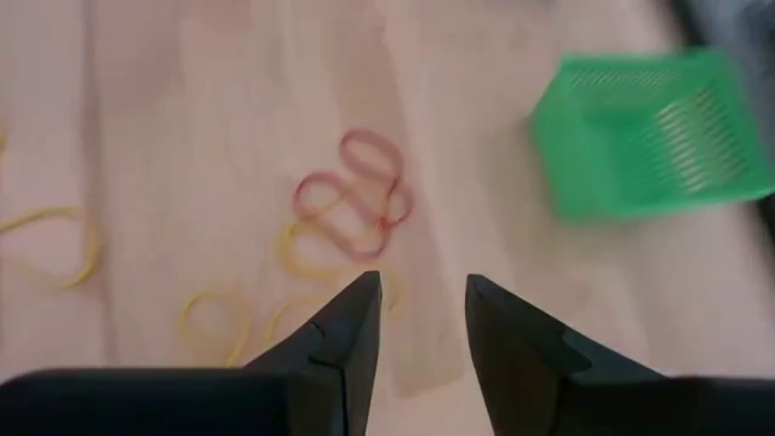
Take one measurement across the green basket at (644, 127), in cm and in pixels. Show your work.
Physical size ≈ 15.6 cm
Opposite edges: (537, 147), (750, 114)
Size in pixels = √((750 - 537)² + (147 - 114)²) = 216 px
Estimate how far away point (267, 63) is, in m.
0.261
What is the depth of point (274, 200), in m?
0.238
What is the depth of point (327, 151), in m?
0.255
